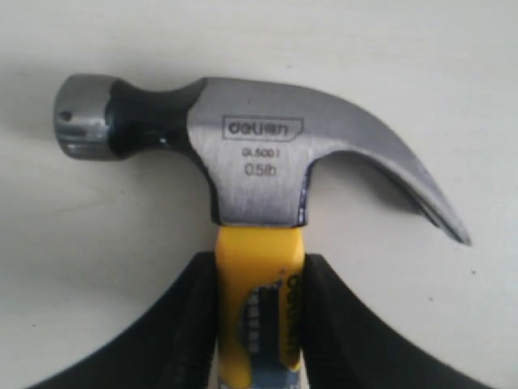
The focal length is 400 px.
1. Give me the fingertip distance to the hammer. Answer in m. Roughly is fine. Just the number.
0.05
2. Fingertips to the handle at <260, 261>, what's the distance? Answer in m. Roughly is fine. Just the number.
0.03
